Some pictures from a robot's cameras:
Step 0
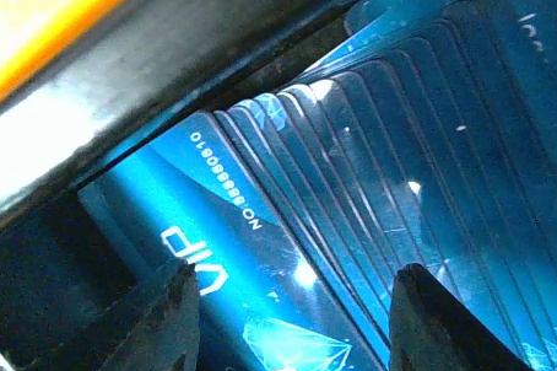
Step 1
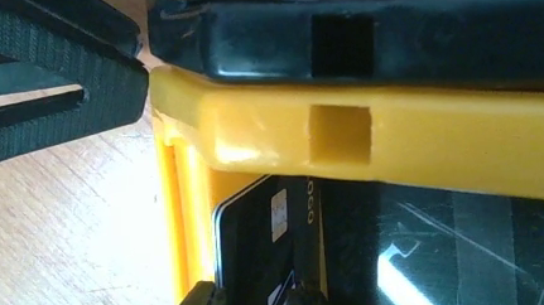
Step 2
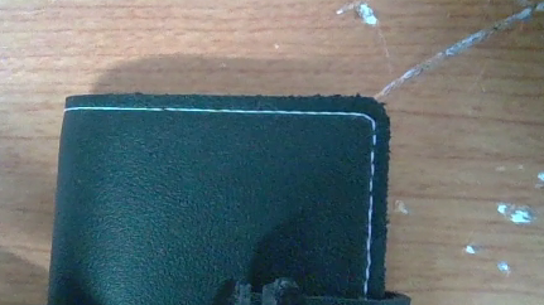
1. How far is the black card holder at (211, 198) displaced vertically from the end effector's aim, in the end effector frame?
0.5 inches up
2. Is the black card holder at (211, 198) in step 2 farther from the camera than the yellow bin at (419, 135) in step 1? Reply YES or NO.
YES
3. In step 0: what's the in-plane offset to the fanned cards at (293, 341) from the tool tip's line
0.1 inches to the left, 1.4 inches down
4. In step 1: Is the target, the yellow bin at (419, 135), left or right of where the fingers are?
right
